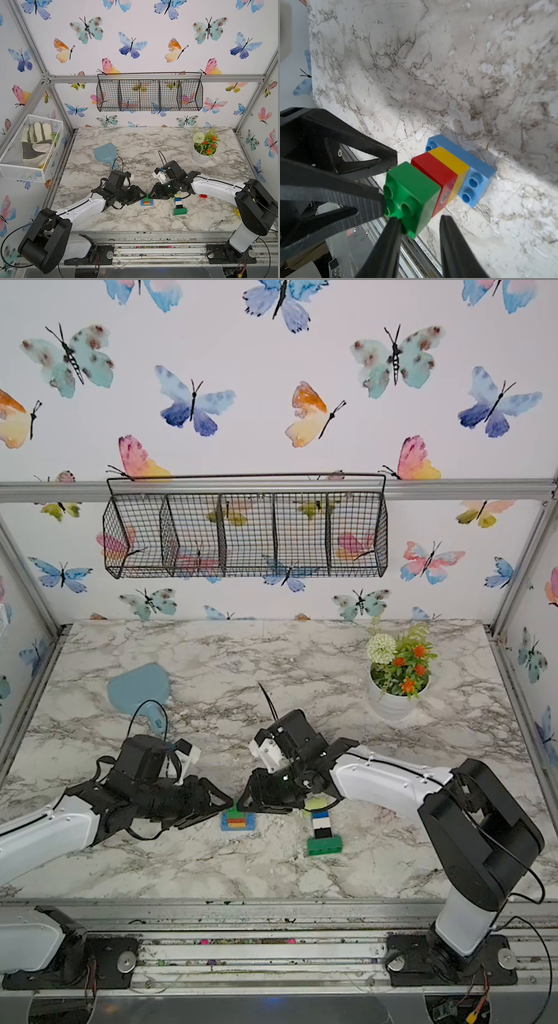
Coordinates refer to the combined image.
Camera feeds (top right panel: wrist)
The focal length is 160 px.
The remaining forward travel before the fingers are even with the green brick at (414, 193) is 0.7 centimeters.
